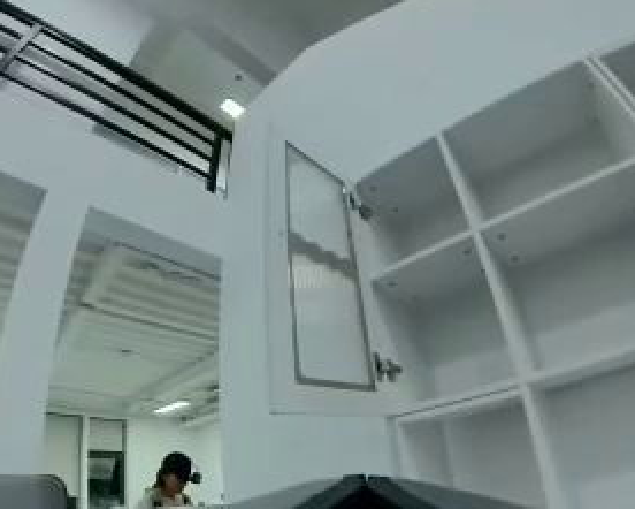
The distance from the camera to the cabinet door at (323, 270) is 70 centimetres.
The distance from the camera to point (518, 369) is 50 centimetres.
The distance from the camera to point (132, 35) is 291 centimetres.
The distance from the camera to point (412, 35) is 156 centimetres.
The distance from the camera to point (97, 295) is 239 centimetres.
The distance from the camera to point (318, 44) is 226 centimetres.
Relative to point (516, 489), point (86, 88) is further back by 152 centimetres.
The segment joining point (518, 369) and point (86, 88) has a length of 282 centimetres.
